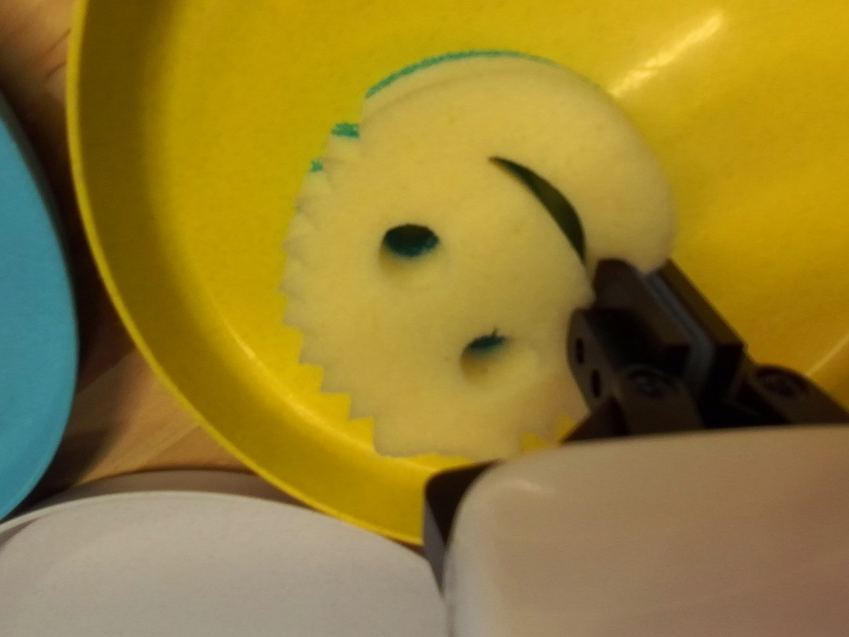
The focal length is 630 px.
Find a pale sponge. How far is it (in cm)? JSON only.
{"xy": [438, 283], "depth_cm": 15.2}
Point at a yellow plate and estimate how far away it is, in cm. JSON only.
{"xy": [784, 96], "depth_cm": 16.4}
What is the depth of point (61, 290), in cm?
16.9
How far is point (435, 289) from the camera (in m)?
0.15
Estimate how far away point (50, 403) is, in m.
0.21
